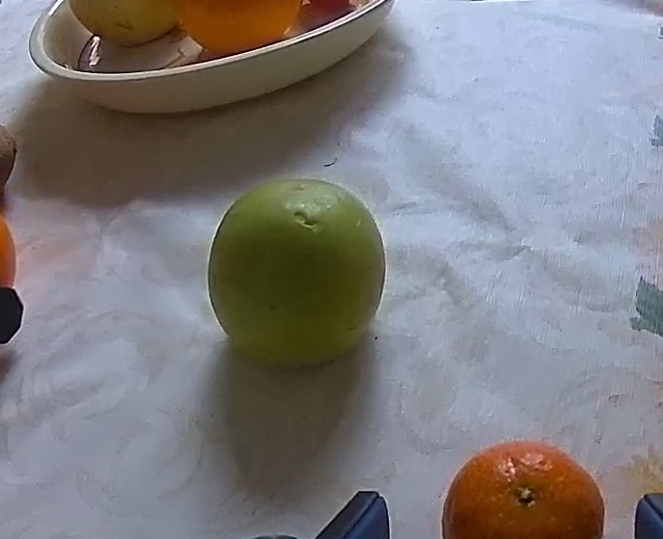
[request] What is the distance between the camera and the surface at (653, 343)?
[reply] roughly 7.7 in
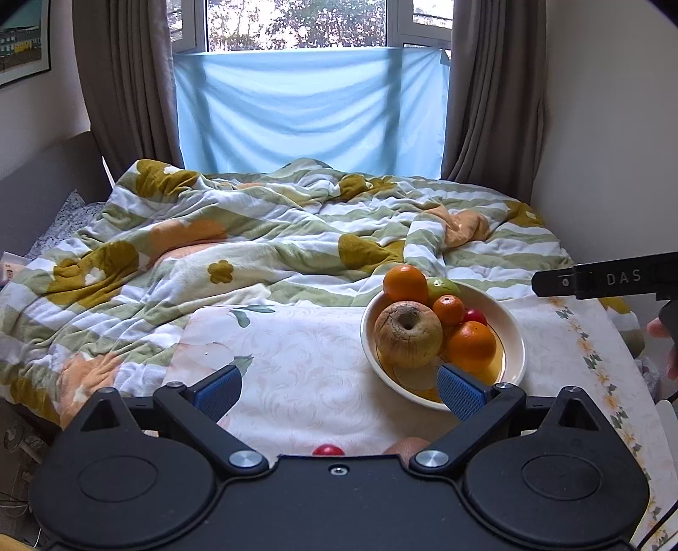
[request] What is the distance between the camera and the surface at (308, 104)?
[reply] roughly 49.0 in
